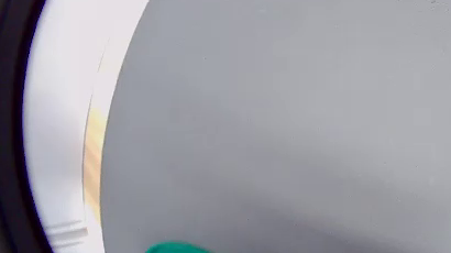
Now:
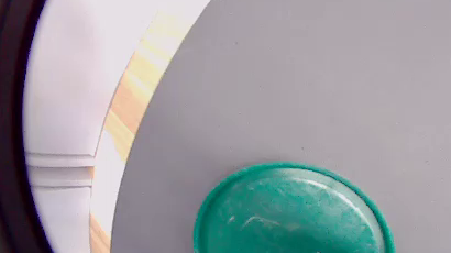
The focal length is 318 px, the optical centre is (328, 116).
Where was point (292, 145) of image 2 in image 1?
[174, 225]
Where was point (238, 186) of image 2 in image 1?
[152, 252]
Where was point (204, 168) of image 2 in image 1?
[135, 237]
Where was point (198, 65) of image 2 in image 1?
[114, 158]
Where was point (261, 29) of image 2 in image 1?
[139, 125]
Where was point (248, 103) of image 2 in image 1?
[143, 191]
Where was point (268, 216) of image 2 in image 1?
out of view
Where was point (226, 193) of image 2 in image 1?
out of view
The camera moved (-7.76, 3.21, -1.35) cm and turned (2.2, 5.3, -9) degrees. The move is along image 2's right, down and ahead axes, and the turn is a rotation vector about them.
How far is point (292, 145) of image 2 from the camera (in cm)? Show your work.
Match in image 1: (174, 225)
Lens distortion: too large to triangulate
Depth by eye: about 12.4 cm
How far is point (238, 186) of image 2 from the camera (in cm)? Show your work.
Match in image 1: (152, 252)
Lens distortion: too large to triangulate
Depth by eye: about 11.9 cm
